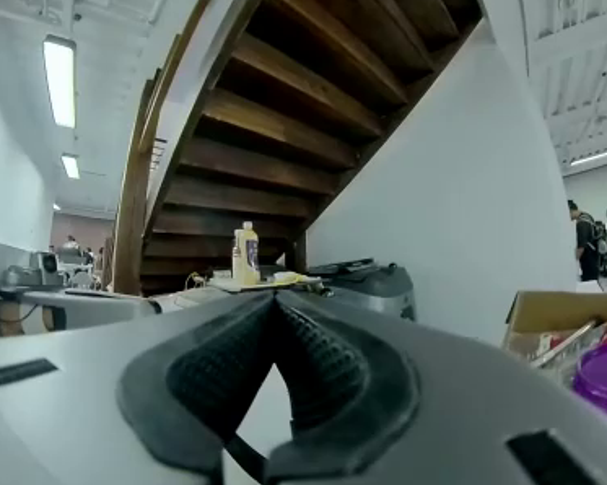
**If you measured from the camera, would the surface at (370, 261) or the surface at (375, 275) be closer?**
surface at (375, 275)

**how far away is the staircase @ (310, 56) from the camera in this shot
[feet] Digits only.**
3.1

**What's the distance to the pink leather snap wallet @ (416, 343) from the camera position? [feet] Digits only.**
Not visible

